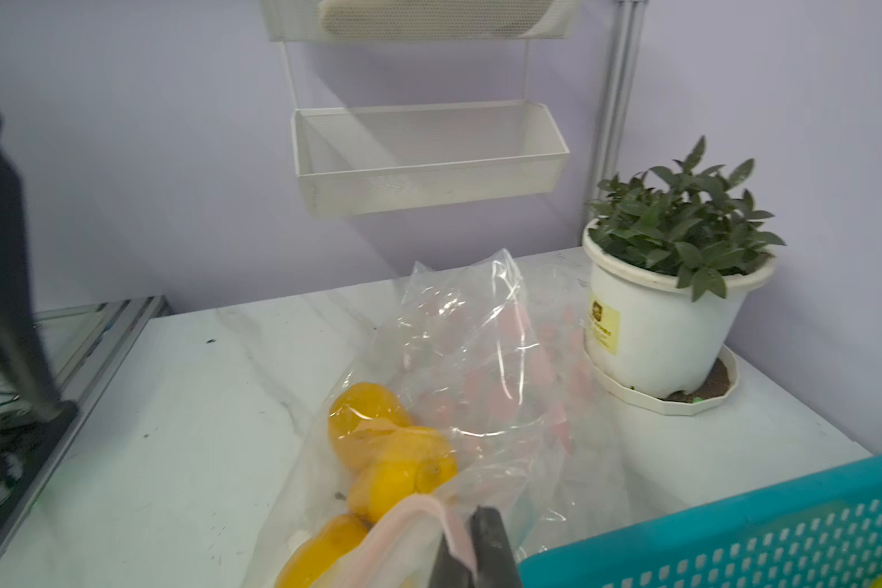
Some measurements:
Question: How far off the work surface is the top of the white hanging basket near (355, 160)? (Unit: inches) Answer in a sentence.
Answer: It reaches 8.6 inches.

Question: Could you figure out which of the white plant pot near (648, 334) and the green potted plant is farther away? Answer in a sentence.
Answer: The white plant pot is the more distant one.

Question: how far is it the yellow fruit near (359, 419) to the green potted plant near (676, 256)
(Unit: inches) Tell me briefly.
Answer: Just about 11.1 inches.

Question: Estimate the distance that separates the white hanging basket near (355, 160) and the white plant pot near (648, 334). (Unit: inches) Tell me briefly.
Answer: Estimated: 17.2 inches.

